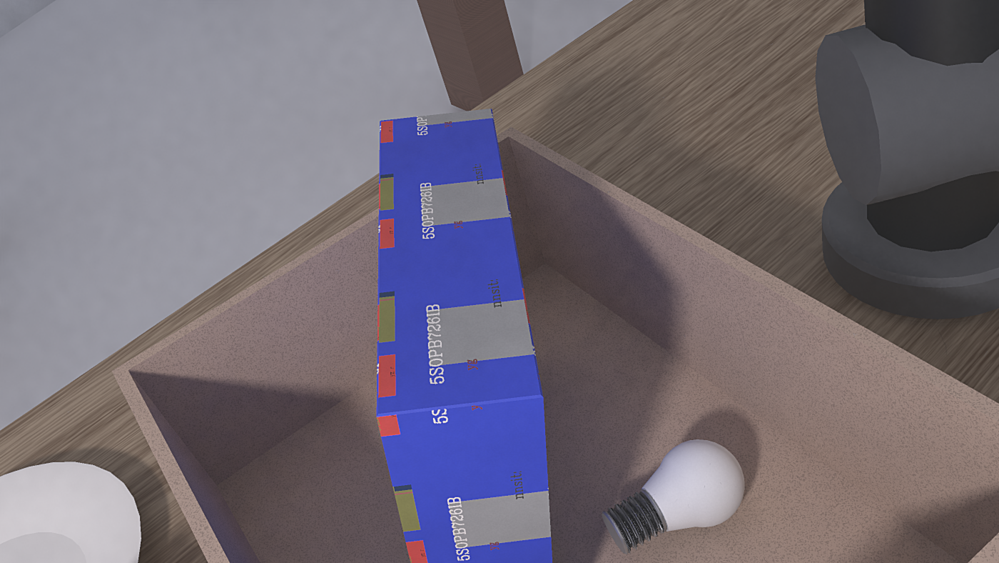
Q: What's the camera depth reading for the surface at (399, 268)?
A: 405 millimetres
Q: Which is nearest the camera out of the bulb at (680, 495) and the box at (457, 349)?
A: The box
Q: Who's farther from the camera here, the surface at (180, 531) or the surface at (211, 519)?
A: The surface at (180, 531)
